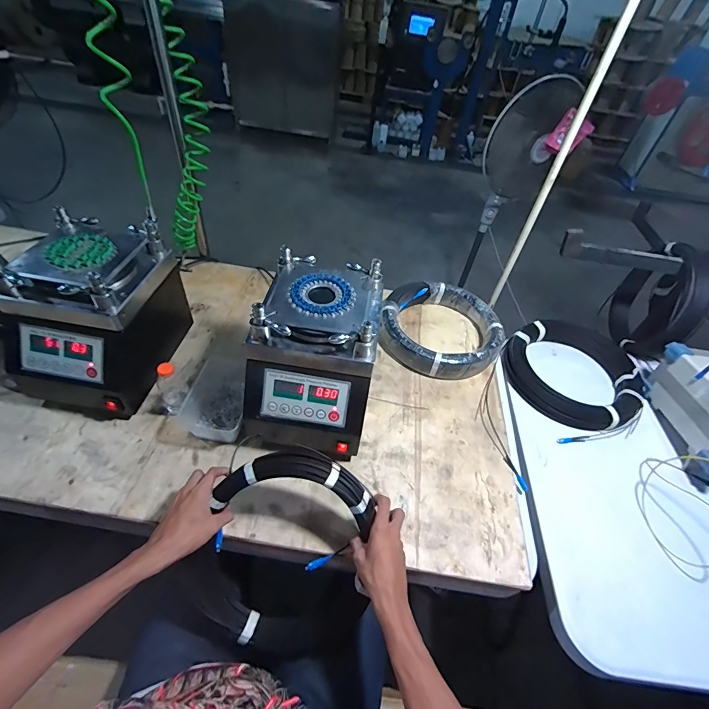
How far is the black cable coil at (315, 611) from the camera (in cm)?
58.5
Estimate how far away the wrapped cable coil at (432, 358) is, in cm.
97.8
